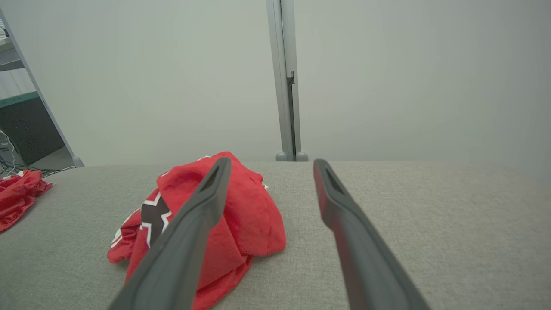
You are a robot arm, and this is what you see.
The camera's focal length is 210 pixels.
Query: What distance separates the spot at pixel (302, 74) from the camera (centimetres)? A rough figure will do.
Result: Approximately 59 cm.
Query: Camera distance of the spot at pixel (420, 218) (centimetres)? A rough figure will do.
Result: Approximately 25 cm.
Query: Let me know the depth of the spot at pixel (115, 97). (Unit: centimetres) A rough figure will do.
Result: Approximately 74 cm.
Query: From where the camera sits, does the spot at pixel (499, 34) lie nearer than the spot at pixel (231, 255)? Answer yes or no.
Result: No.
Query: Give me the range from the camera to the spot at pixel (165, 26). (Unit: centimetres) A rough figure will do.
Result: Approximately 60 cm.
